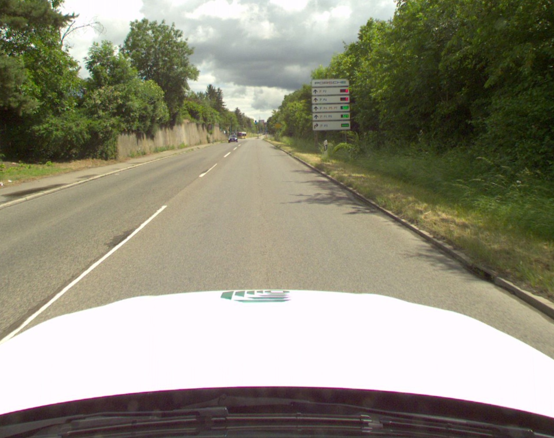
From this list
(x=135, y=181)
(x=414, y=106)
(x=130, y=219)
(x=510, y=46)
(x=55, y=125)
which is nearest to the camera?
(x=130, y=219)

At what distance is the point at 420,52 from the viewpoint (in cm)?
1439

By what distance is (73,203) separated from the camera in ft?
34.5

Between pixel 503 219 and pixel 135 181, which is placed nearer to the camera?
pixel 503 219

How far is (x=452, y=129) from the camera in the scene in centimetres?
1667

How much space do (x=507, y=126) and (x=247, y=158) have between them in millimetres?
16417

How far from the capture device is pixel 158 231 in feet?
22.0

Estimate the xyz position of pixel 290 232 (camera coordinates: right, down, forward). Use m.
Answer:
(0.18, 0.17, 6.60)

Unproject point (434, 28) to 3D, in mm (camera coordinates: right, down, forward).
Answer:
(5048, -6012, 12999)

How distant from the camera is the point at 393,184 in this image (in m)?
11.6

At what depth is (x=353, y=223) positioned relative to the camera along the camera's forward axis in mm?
7190

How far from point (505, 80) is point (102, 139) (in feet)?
65.1

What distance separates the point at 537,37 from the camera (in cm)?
868

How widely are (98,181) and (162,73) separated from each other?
25881mm

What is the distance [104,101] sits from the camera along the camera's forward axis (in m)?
23.3

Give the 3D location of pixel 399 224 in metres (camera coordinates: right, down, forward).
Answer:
(1.94, 0.04, 7.11)

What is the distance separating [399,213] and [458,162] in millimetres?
6113

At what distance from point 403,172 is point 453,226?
6.53 m

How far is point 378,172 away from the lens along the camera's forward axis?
14422 millimetres

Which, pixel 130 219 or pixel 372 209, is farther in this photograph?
pixel 372 209

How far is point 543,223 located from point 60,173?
1726 cm

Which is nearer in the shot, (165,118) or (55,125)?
(55,125)

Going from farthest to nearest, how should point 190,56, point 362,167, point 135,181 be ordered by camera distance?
1. point 190,56
2. point 362,167
3. point 135,181
